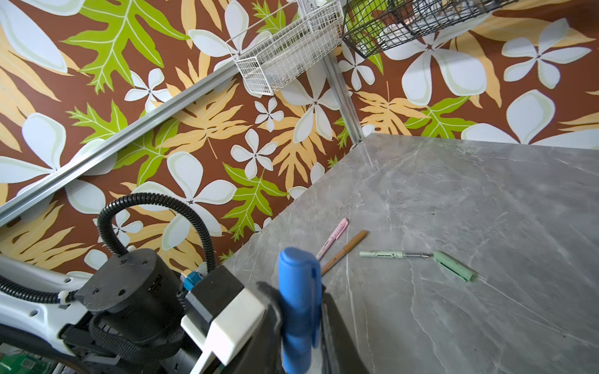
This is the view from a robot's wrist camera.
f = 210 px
pixel of the grey marble tabletop ... (485, 200)
green cap (x, y) ... (456, 265)
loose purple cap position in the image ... not in this picture
pink pen pixel ... (334, 237)
